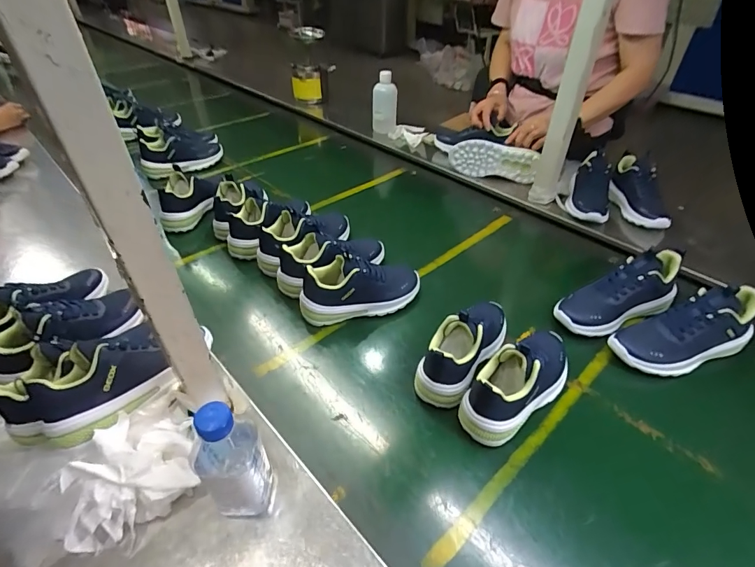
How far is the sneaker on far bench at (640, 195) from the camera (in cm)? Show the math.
Opposite edges: (627, 151), (651, 229)
Physical span ~ 19.1 cm
Apparent span = sqrt((651 - 627)**2 + (229 - 151)**2) = 82 px
Focal length ~ 410 px
Distance = focal length * physical span / apparent span = 410 * 19.1 / 82 = 95.5 cm
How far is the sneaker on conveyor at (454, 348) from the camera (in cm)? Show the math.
Opposite edges: (495, 302), (423, 401)
Physical span ~ 18.6 cm
Apparent span = sqrt((495 - 423)**2 + (401 - 302)**2) = 122 px
Distance = focal length * physical span / apparent span = 410 * 18.6 / 122 = 62.5 cm
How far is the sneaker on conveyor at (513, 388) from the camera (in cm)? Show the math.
Opposite edges: (464, 430), (563, 341)
Physical span ~ 18.4 cm
Apparent span = sqrt((563 - 464)**2 + (430 - 341)**2) = 133 px
Distance = focal length * physical span / apparent span = 410 * 18.4 / 133 = 56.7 cm
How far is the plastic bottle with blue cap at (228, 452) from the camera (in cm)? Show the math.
Opposite edges: (208, 402), (251, 517)
Physical span ~ 12.5 cm
Apparent span = sqrt((251 - 208)**2 + (517 - 402)**2) = 123 px
Distance = focal length * physical span / apparent span = 410 * 12.5 / 123 = 41.7 cm
